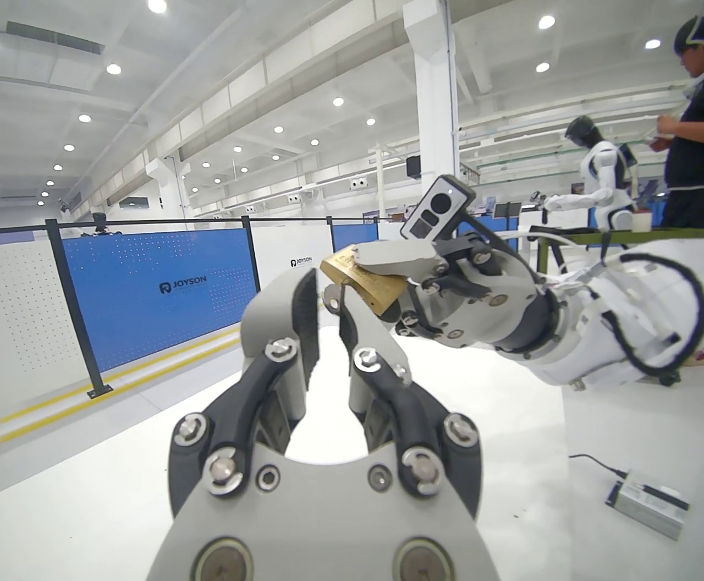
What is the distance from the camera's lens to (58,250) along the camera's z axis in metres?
1.496

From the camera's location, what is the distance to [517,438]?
1.136 ft

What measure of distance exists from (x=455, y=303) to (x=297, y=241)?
3122mm

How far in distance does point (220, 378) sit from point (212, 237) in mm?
1255

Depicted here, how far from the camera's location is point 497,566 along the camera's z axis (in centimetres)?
20.6

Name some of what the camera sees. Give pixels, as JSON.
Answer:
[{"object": "key", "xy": [332, 300]}, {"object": "lock", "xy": [359, 282]}]

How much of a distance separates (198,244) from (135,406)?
4.287 ft

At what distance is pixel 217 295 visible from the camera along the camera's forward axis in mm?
2379

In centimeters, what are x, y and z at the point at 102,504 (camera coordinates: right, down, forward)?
(-28.2, 25.7, 28.8)

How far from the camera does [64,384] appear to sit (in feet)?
5.069

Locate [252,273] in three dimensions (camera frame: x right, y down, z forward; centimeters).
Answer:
(-83.0, -20.6, 268.3)

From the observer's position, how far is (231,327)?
2518 mm

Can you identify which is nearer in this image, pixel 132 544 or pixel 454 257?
pixel 454 257

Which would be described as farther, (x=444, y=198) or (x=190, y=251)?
(x=190, y=251)

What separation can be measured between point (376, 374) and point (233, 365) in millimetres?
2055

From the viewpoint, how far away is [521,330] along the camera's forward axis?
19.1cm

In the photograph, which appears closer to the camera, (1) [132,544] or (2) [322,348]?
(1) [132,544]

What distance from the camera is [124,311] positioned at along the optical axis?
1.804m
